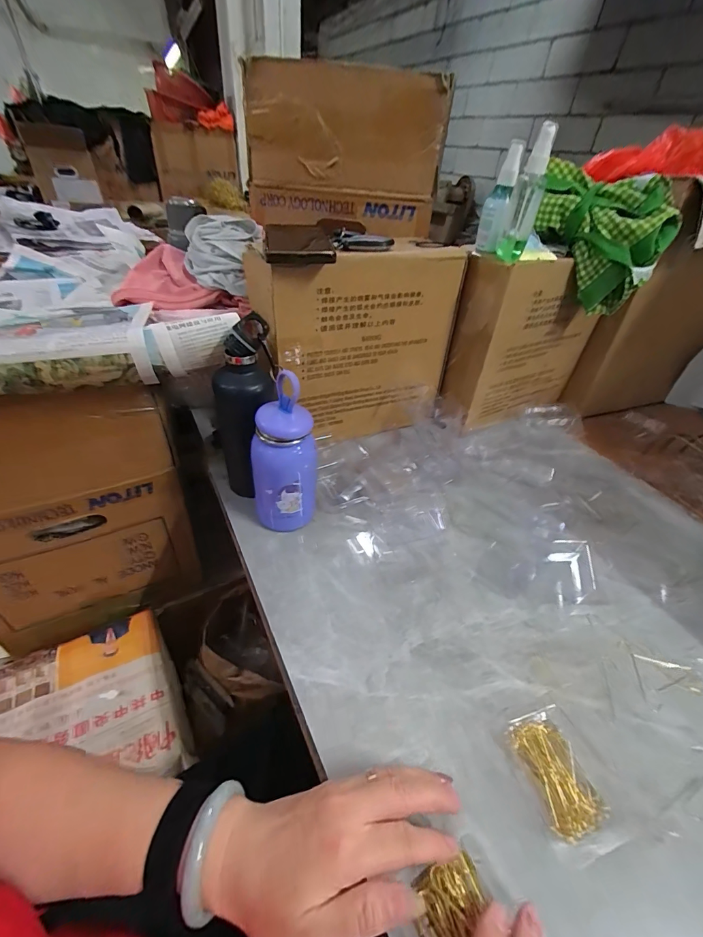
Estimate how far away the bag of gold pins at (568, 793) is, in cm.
29.2
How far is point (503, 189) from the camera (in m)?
0.479
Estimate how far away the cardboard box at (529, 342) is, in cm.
65.4
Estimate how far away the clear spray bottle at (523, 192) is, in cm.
47.0
